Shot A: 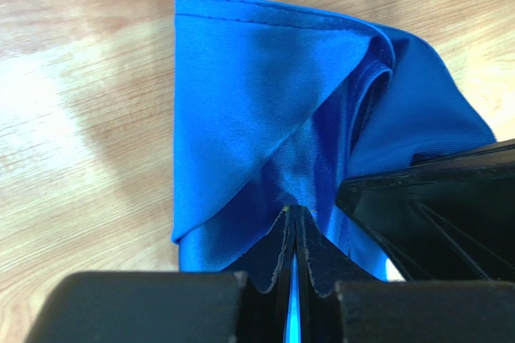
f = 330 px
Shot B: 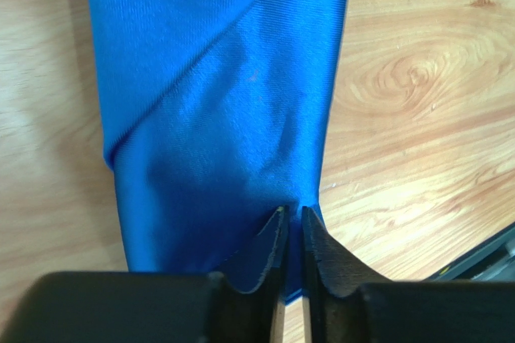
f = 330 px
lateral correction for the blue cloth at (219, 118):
Left by 28 mm
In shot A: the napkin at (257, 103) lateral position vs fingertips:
Left by 14 mm
